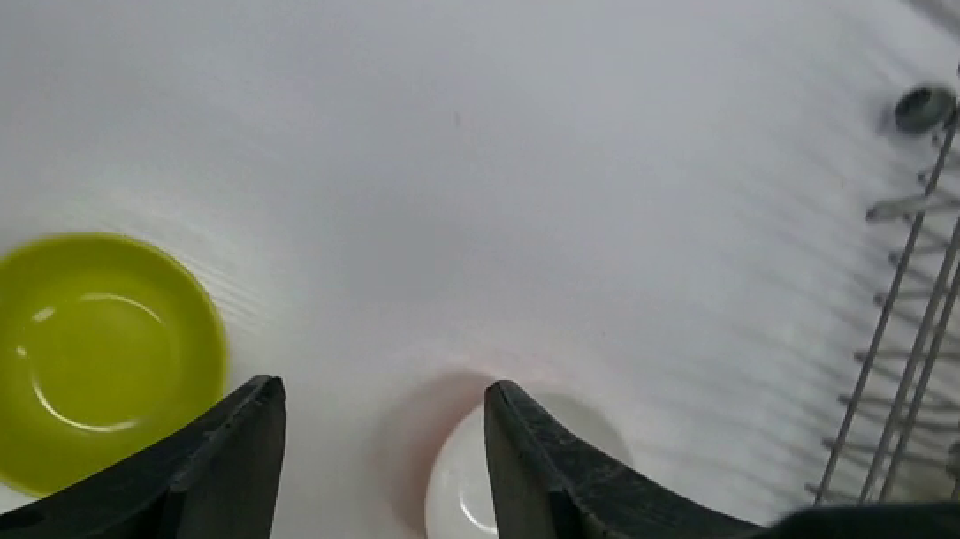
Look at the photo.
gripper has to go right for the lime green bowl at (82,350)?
No
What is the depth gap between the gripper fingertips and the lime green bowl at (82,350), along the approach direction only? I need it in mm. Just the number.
108
